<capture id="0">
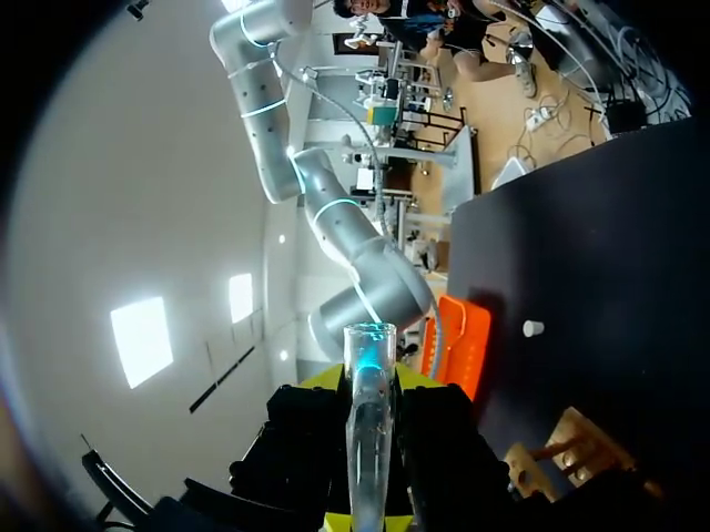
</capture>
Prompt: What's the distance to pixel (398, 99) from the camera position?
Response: approximately 1.84 m

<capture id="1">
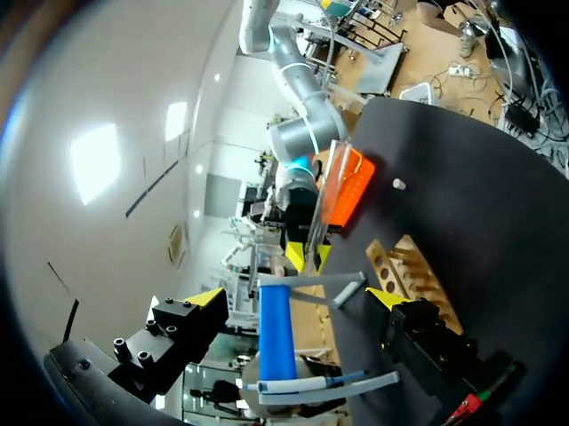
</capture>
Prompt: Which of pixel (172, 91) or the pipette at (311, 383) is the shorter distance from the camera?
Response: the pipette at (311, 383)

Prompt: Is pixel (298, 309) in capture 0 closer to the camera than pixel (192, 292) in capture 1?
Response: no

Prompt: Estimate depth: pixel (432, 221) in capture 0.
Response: approximately 1.74 m

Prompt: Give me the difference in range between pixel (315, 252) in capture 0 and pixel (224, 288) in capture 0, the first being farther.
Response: approximately 2.65 m

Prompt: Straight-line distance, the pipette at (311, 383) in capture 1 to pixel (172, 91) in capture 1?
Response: approximately 3.28 m

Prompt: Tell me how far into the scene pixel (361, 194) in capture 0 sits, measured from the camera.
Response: approximately 4.97 m

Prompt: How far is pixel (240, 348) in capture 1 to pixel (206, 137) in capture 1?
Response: approximately 6.01 m

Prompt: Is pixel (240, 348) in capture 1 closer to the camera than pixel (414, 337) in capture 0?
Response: no

